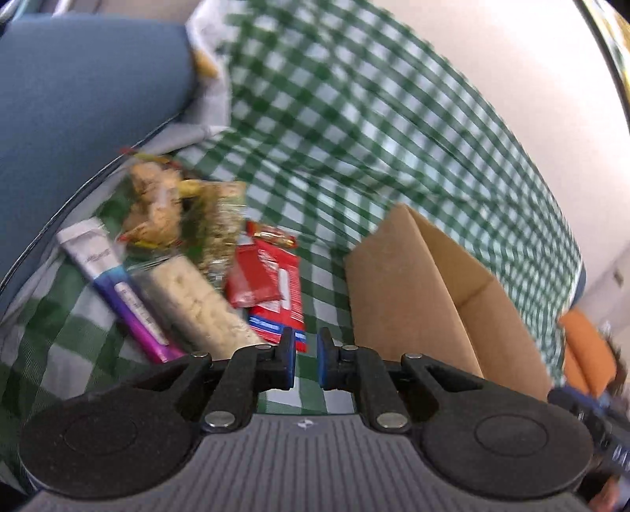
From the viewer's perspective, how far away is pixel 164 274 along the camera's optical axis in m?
0.213

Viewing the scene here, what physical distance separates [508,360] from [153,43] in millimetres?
684

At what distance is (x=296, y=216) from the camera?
1.485 ft

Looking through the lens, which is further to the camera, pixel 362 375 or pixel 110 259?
pixel 110 259

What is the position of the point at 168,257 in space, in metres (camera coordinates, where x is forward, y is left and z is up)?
(0.245, 0.126, 0.005)

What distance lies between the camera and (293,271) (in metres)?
0.357

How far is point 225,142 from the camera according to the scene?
0.482 m

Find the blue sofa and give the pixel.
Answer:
(79,98)

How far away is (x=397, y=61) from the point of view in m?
0.504

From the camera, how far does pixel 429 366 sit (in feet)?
0.285

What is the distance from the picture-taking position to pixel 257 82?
46.9 centimetres

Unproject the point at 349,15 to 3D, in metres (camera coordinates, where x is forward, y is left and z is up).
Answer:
(0.444, -0.088, 0.515)

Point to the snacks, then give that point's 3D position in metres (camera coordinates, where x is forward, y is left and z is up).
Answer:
(221, 268), at (0.240, 0.072, -0.004)

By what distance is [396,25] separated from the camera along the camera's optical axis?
18.34 inches

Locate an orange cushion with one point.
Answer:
[586, 347]

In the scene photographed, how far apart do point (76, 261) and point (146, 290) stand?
0.212 ft

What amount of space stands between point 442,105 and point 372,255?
45.6 cm

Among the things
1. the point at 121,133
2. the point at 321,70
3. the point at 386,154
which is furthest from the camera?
the point at 386,154

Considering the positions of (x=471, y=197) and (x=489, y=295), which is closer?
(x=489, y=295)

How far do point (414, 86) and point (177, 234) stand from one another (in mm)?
585
